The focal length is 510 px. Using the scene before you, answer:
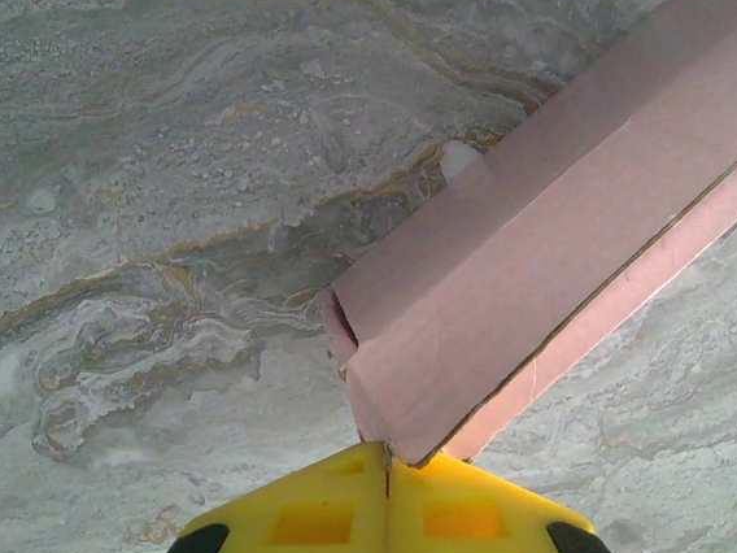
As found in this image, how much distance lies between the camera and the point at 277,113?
0.721 ft

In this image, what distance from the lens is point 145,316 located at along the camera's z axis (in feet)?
0.729

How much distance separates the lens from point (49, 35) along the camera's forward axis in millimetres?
206

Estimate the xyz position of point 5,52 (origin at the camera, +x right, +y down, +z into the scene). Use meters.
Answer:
(-0.145, -0.089, 0.204)

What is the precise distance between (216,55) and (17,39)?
7.7 cm

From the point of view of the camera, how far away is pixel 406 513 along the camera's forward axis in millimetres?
66

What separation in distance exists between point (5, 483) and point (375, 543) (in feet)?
0.774

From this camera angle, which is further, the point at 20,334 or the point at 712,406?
the point at 712,406

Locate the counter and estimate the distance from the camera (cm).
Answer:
(151, 162), 21.6 cm

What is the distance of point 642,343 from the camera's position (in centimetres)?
25.4

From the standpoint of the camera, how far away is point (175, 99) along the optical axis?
0.214 m

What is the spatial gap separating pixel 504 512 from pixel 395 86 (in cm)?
19.6

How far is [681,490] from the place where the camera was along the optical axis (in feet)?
0.873

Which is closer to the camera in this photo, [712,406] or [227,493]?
[227,493]

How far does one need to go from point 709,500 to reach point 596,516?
66 mm

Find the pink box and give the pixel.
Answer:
[566, 214]

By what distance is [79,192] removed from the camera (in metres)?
0.213

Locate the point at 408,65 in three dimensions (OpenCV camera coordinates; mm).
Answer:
(18, -93, 225)

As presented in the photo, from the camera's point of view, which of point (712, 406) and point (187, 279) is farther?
point (712, 406)
